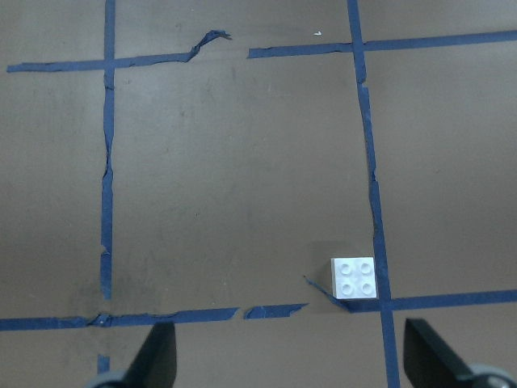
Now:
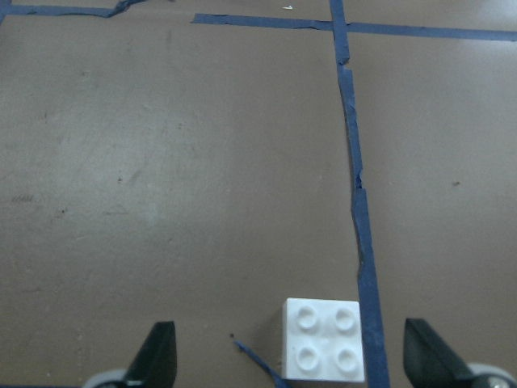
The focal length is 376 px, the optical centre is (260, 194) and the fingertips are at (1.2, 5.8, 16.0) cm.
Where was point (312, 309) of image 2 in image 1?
[348, 264]
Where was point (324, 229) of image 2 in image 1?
[352, 211]
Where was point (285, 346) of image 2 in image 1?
[334, 282]
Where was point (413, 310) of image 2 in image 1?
[406, 256]
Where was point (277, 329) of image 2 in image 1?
[328, 271]
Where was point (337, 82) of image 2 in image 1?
[357, 99]
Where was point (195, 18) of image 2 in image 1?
[250, 53]
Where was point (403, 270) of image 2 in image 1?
[401, 232]
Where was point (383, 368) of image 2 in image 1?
[387, 287]
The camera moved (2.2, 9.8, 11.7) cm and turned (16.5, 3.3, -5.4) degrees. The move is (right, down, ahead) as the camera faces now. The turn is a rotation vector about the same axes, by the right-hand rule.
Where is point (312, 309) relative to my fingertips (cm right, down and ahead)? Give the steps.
Same point in image 1: (348, 264)
Lens distortion: small
With the camera's turn undone = (348, 264) rotated by (-16.5, -3.3, 5.4) degrees = (320, 392)
Disparity in y = 392 - 309 = 83 px
Pixels from centre = 392 - 194 = 198 px
Depth = (focal length * move down - pixels from centre * move ahead) / disparity = (376 * 9.8 - 198 * 11.7) / 83 = (3684.8 - 2316.6) / 83 = 1368.2 / 83 = 16.5 cm
Right of the camera = (x - centre x) * depth / focal length = (312 - 260) * 16.5 / 376 = 2.3 cm
Down from the camera = (y - centre y) * depth / focal length = (309 - 194) * 16.5 / 376 = 5.0 cm
From the fingertips = (right, down, depth) - fingertips = (2.3, 5.0, 16.5) - (1.2, 5.8, 16.0) = (1.1, -0.8, 0.5) cm
Between the fingers? yes
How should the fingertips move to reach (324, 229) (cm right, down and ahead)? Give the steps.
Same point in image 1: (352, 211)
Lens distortion: small
With the camera's turn undone = (352, 211) rotated by (-16.5, -3.3, 5.4) degrees = (327, 331)
Disparity in y = 331 - 229 = 102 px
Pixels from centre = 331 - 194 = 137 px
Depth = (focal length * move down - pixels from centre * move ahead) / disparity = (376 * 9.8 - 137 * 11.7) / 102 = (3684.8 - 1602.9) / 102 = 2081.9 / 102 = 20.4 cm
Right of the camera = (x - centre x) * depth / focal length = (324 - 260) * 20.4 / 376 = 3.5 cm
Down from the camera = (y - centre y) * depth / focal length = (229 - 194) * 20.4 / 376 = 1.9 cm
From the fingertips = (right, down, depth) - fingertips = (3.5, 1.9, 20.4) - (1.2, 5.8, 16.0) = (2.3, -3.9, 4.4) cm
Between the fingers? no
